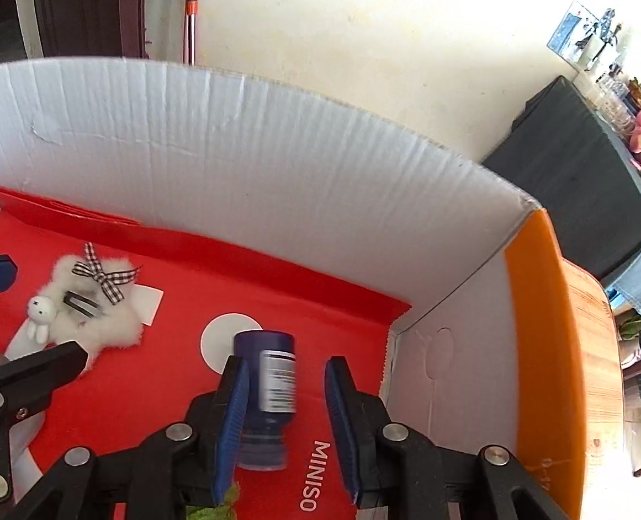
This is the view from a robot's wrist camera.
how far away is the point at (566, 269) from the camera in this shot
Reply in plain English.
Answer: From the viewpoint of this photo, the point at (566, 269) is 8.6 centimetres away.
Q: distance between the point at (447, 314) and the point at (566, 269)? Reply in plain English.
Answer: Straight-line distance, the point at (447, 314) to the point at (566, 269): 5.9 centimetres.
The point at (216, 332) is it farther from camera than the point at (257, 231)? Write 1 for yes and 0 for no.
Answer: 1
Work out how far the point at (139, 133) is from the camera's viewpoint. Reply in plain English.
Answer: From where the picture was taken, the point at (139, 133) is about 10.0 centimetres away.
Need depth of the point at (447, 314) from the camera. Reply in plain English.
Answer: Looking through the camera, the point at (447, 314) is about 13.7 centimetres away.
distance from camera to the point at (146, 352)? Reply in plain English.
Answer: The scene depth at the point at (146, 352) is 14.4 centimetres.
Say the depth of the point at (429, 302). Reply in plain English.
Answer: The scene depth at the point at (429, 302) is 14.3 centimetres.
